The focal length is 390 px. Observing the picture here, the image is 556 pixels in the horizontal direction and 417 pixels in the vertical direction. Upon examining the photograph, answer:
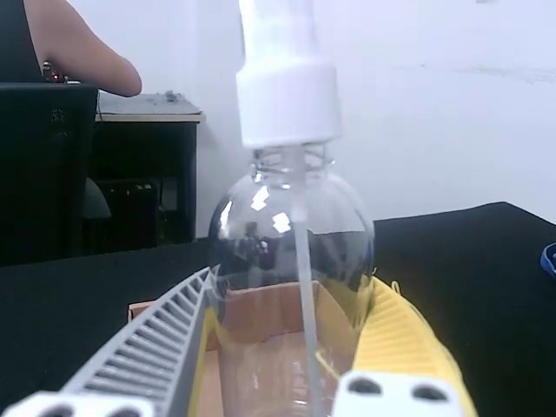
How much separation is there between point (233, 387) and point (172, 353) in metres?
0.036

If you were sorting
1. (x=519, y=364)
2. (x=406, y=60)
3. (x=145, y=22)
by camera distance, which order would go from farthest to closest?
(x=145, y=22)
(x=406, y=60)
(x=519, y=364)

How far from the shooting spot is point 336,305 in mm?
102

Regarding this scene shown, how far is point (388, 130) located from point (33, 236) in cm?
79.5

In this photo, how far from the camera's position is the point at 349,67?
3.485 ft

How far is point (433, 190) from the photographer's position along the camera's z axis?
2.916 ft

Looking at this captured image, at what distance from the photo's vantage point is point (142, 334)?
94 mm

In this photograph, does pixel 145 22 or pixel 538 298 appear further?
pixel 145 22

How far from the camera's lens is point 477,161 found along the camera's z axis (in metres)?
0.796

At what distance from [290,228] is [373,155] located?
38.40 inches

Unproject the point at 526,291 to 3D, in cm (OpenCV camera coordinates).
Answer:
(30.8, 10.4, 46.8)

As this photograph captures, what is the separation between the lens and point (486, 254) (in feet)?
1.815

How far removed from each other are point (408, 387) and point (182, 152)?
1.653 m

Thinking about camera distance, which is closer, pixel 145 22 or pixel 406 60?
pixel 406 60

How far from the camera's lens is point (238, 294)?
10.6 centimetres

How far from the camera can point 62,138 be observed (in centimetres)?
61.5

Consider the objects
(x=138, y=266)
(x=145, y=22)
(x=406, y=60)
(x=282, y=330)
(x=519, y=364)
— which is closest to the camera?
(x=282, y=330)

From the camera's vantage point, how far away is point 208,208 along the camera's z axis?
1.870m

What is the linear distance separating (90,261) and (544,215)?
2.433 ft

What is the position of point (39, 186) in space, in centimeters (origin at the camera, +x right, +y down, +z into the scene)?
(-36.4, -2.7, 63.4)

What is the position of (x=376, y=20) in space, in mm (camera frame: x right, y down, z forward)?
(267, -447, 969)

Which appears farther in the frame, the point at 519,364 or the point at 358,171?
the point at 358,171

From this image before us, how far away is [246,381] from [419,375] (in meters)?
0.052
